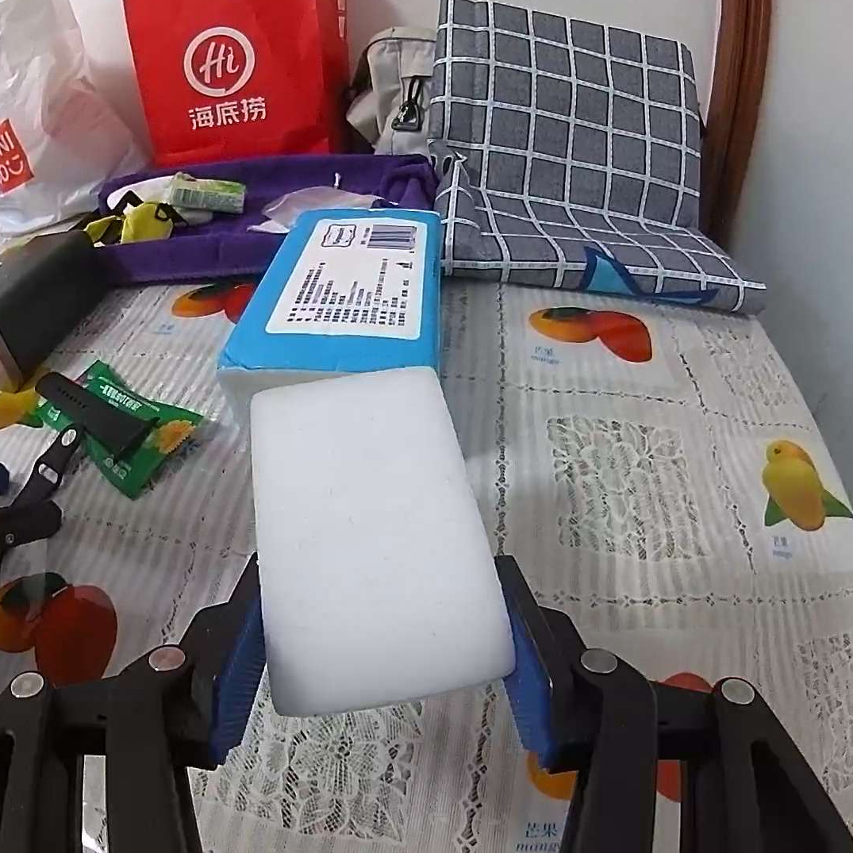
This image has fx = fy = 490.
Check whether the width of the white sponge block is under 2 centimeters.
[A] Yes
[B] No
[B] No
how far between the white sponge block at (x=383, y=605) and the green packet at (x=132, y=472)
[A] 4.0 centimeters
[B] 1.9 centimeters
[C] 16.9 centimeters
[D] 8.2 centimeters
[C] 16.9 centimeters
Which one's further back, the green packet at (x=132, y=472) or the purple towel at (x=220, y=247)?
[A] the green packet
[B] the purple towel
[B] the purple towel
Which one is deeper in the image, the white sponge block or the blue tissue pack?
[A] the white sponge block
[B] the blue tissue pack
[B] the blue tissue pack
